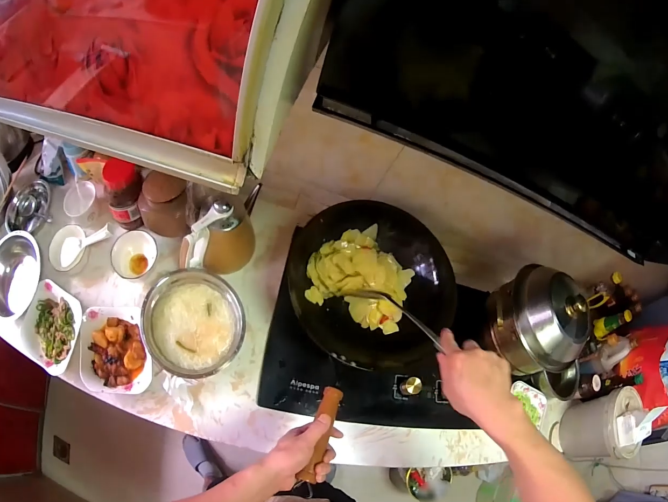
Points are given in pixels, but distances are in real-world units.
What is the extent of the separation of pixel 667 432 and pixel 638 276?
522 millimetres

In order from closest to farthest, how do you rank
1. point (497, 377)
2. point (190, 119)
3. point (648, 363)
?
1. point (190, 119)
2. point (497, 377)
3. point (648, 363)

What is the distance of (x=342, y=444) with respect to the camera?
597mm

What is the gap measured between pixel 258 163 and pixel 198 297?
47.8 cm

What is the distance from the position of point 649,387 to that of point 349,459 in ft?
2.539

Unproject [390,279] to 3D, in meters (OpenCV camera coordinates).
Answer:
(0.114, 0.058, 0.664)

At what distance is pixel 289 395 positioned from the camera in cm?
59.0

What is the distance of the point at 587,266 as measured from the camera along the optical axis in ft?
2.468

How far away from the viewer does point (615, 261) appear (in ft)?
2.320

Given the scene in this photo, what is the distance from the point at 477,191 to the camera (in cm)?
65.4

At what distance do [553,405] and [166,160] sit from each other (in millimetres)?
989

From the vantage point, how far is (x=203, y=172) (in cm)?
22.5

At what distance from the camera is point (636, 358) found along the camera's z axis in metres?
0.576

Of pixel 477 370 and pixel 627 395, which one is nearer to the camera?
pixel 477 370

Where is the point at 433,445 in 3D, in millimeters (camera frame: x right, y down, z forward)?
(198, 428, 612)

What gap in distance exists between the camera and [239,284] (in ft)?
2.268

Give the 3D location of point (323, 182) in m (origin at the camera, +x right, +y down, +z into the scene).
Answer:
(-0.026, -0.150, 0.721)

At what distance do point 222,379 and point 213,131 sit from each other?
0.529 m

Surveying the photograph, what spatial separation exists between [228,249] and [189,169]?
1.443 ft

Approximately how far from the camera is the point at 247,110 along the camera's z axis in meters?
0.170

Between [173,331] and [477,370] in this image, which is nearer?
[477,370]

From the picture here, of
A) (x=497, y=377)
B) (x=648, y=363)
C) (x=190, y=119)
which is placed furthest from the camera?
(x=648, y=363)

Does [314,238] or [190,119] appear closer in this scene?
[190,119]
